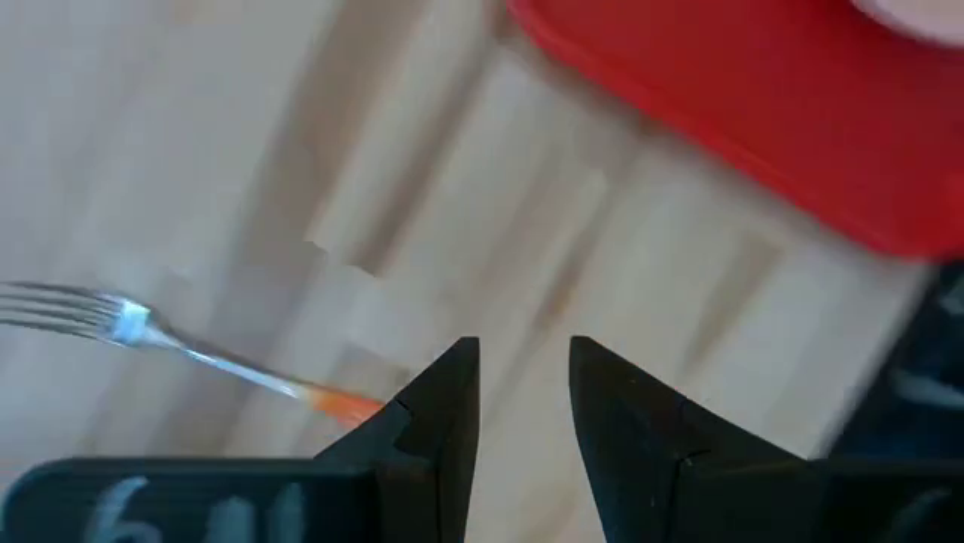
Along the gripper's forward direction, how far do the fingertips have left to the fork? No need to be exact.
Approx. 14 centimeters.

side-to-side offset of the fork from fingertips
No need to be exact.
About 21 centimeters to the left, I think.

